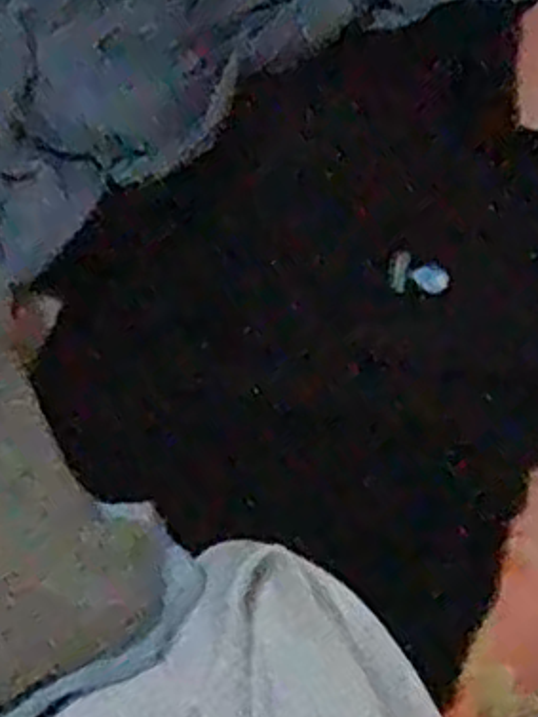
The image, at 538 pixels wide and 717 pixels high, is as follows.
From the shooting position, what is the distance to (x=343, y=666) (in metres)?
0.500

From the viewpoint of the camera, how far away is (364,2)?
0.662 meters

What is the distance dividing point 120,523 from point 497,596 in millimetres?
199

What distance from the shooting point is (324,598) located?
0.510 meters

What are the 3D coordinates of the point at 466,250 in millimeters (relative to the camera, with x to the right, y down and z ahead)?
(112, -61, 610)

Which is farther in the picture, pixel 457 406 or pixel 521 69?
pixel 521 69

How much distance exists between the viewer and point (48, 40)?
2.020 feet

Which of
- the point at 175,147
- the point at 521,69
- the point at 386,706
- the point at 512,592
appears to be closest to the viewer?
the point at 386,706

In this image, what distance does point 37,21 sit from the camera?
2.035ft

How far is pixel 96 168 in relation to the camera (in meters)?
0.602

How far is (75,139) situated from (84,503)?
20.9 cm

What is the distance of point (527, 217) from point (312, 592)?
259 millimetres

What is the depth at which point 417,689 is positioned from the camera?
0.502 metres

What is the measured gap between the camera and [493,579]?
1.830 feet

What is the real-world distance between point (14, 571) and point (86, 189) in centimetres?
21.9

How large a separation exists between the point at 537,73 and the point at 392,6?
3.86 inches

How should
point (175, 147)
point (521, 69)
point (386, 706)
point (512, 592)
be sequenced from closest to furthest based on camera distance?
1. point (386, 706)
2. point (512, 592)
3. point (175, 147)
4. point (521, 69)

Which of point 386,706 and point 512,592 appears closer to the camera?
point 386,706

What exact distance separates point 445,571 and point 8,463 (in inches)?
9.16

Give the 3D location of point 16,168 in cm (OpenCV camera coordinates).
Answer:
(-13.8, -10.3, 59.1)

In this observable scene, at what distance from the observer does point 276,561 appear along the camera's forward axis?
50.7 cm

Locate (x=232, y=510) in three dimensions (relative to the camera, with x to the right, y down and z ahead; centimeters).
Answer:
(-1.9, 7.8, 54.6)

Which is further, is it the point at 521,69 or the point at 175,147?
the point at 521,69
